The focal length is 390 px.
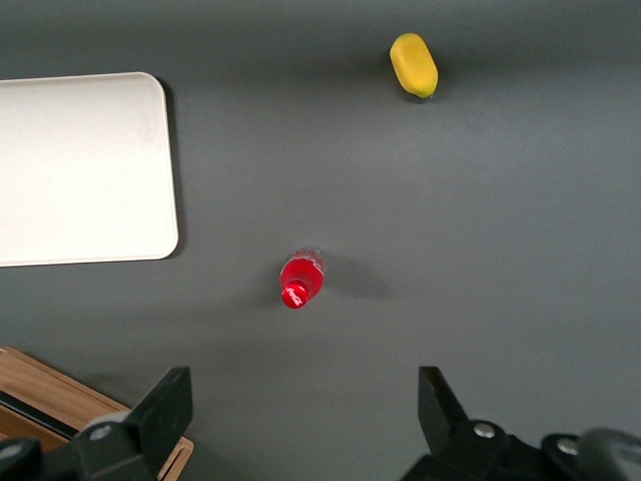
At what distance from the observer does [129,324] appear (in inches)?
23.75

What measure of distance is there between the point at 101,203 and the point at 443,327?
0.553 meters

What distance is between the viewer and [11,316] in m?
0.602

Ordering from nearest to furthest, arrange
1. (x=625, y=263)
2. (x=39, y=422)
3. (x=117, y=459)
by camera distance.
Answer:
1. (x=117, y=459)
2. (x=39, y=422)
3. (x=625, y=263)

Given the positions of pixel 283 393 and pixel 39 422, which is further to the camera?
pixel 283 393

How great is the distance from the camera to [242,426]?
622 millimetres

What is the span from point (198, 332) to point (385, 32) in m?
0.526

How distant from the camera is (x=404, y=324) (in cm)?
59.8

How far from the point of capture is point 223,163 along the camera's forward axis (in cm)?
56.9

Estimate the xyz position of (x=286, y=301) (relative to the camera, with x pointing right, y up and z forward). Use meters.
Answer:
(-0.040, -0.063, 0.407)

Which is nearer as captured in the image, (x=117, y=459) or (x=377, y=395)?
(x=117, y=459)

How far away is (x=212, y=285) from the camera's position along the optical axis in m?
0.593

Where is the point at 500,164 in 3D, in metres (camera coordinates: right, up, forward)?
(0.258, 0.112, 0.566)

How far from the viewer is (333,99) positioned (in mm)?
556

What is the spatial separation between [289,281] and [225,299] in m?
0.220

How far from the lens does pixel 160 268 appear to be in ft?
1.936

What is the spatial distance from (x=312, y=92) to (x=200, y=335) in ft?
1.331

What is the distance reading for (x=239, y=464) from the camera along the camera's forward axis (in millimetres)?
631

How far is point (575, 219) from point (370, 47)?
39.8 centimetres

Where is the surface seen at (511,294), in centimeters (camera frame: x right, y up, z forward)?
(28.6, -8.2, 59.1)

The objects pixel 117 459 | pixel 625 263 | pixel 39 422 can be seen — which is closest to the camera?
pixel 117 459

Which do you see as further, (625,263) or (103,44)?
(625,263)
